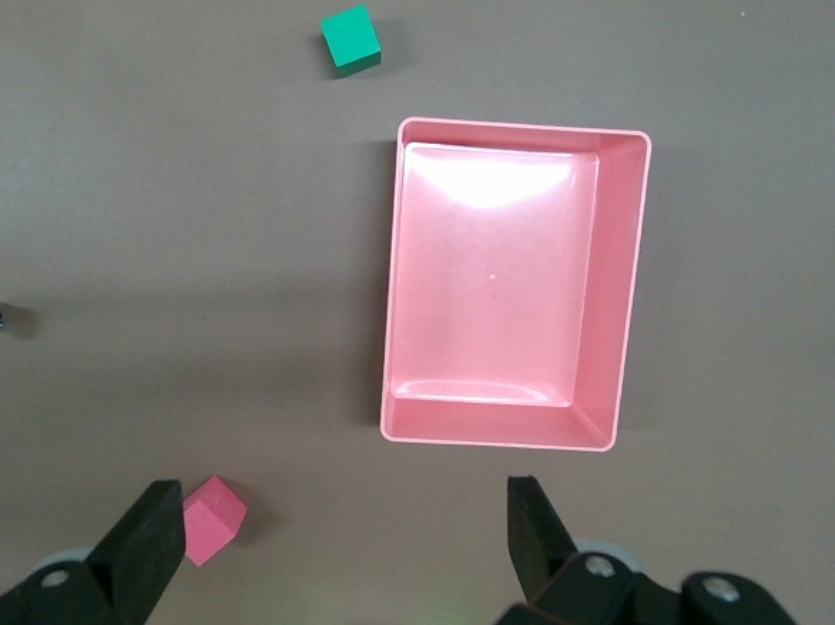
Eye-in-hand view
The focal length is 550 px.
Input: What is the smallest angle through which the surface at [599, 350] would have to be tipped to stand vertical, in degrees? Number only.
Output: 4
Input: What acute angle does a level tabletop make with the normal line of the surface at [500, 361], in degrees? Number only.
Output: 90
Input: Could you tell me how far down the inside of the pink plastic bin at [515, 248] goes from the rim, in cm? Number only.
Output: 9.4
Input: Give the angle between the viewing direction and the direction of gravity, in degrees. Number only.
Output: 12
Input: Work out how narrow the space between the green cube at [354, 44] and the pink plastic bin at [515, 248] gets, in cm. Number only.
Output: 7.8
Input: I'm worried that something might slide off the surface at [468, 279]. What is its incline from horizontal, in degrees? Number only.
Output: 0
